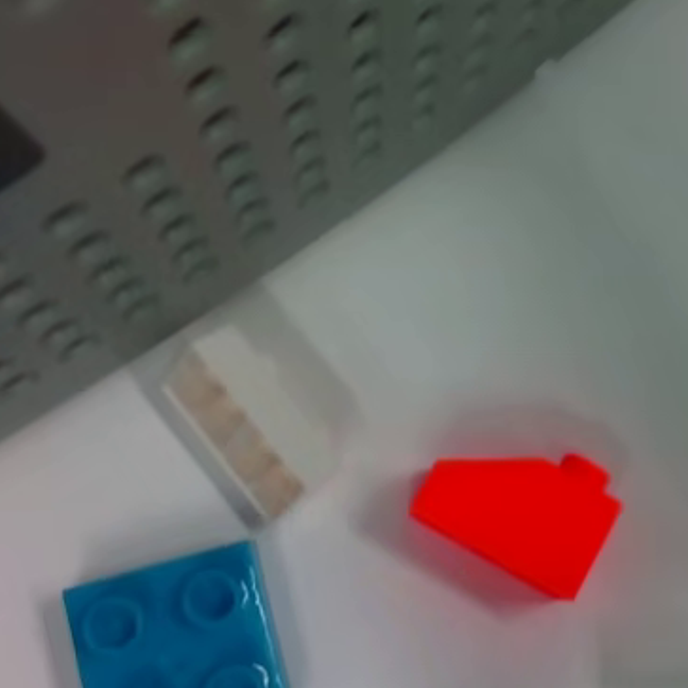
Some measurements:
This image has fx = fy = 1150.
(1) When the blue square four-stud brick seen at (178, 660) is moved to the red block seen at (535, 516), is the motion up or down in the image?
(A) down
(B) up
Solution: (B)
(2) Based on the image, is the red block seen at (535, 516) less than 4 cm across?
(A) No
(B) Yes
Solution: (B)
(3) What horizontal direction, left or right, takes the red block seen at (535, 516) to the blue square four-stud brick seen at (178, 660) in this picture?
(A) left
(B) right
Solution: (A)
